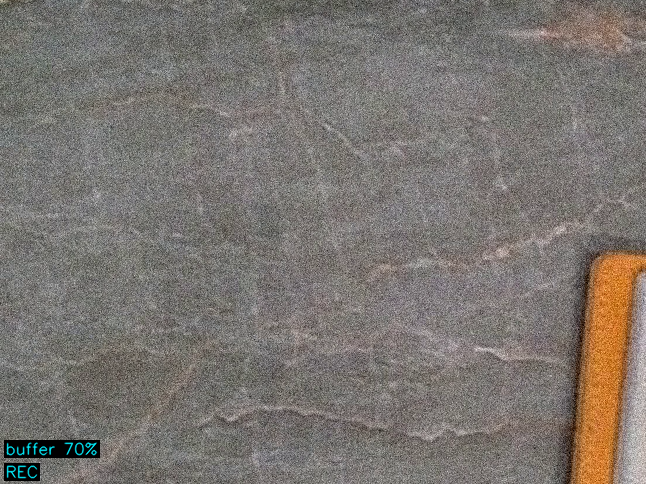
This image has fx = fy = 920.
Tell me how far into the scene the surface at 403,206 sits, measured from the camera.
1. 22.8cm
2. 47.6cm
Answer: 1. 22.8cm
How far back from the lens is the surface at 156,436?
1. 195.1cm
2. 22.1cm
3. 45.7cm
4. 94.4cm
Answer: 2. 22.1cm
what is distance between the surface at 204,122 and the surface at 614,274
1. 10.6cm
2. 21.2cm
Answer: 1. 10.6cm
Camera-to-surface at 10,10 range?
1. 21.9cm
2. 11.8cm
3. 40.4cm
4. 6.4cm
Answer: 1. 21.9cm
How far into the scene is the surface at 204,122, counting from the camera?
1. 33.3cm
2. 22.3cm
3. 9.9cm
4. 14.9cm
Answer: 2. 22.3cm
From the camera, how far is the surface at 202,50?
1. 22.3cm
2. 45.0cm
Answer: 1. 22.3cm
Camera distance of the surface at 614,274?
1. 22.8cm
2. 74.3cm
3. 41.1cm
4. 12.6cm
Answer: 1. 22.8cm
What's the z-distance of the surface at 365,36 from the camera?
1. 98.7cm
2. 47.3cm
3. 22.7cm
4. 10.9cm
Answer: 3. 22.7cm
